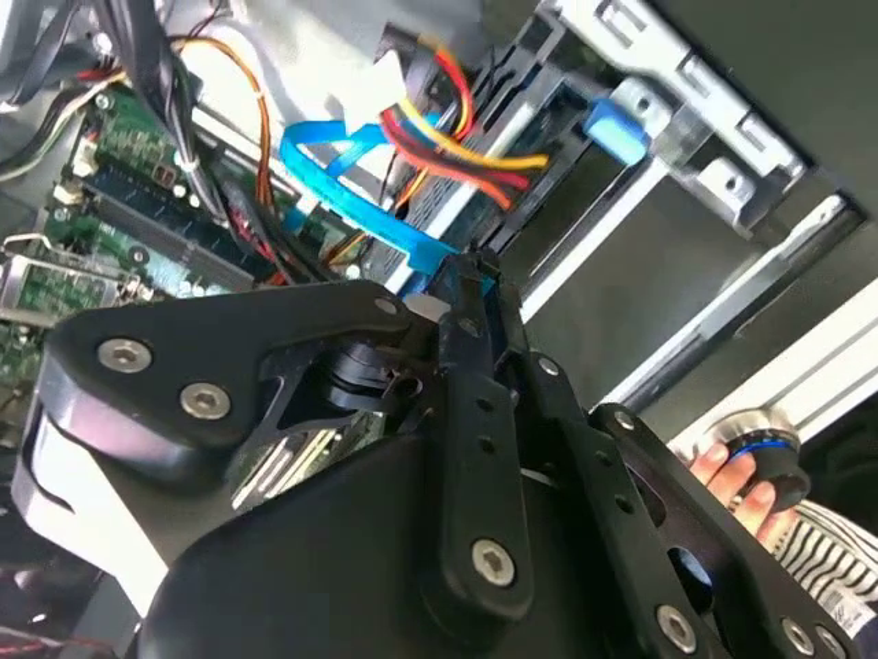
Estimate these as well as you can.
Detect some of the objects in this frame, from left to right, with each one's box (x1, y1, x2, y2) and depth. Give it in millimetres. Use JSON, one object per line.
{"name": "black cable bundle", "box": [0, 89, 84, 176], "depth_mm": 262}
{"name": "green motherboard", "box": [0, 88, 258, 389], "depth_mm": 291}
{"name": "black cable bundle", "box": [92, 0, 230, 225], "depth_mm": 169}
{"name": "black cable bundle", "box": [218, 174, 295, 284], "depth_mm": 239}
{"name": "black cable bundle", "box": [257, 207, 337, 281], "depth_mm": 249}

